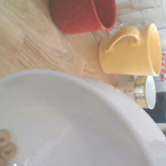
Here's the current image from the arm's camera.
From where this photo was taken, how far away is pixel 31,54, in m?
It's 0.352 m away.
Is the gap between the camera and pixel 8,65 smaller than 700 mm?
yes
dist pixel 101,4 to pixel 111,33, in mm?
Approximately 164 mm.
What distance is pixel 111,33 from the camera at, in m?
Somewhere near 0.587 m.
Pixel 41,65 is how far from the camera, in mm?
Depth: 369 mm.
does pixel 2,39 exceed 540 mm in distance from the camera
no
